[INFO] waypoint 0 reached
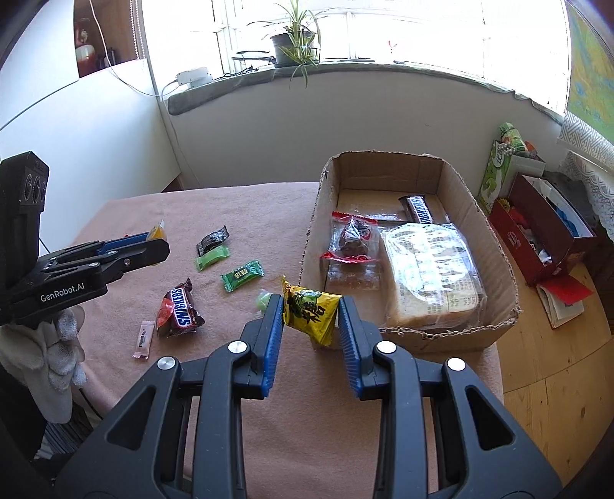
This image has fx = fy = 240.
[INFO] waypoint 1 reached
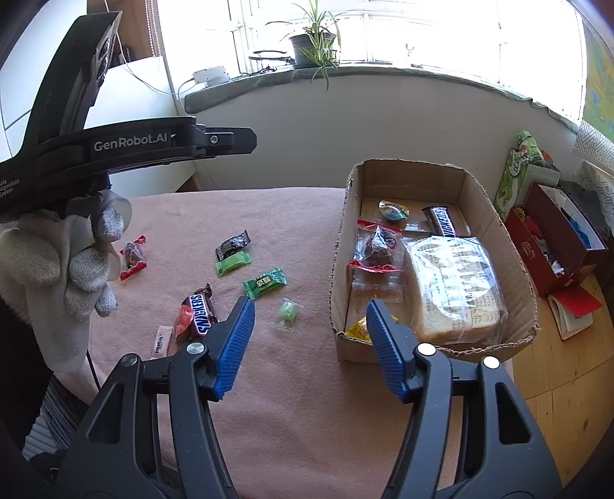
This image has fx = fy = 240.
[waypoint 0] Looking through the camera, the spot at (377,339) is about 3.3 inches away.
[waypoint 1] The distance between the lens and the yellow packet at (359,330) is 7.3 inches.
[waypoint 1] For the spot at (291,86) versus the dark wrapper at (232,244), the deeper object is the spot at (291,86).
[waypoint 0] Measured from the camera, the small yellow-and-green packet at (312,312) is 4.5 inches away.
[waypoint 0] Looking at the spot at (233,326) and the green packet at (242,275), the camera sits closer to the spot at (233,326).
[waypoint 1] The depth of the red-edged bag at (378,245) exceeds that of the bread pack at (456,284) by 2.2 inches.
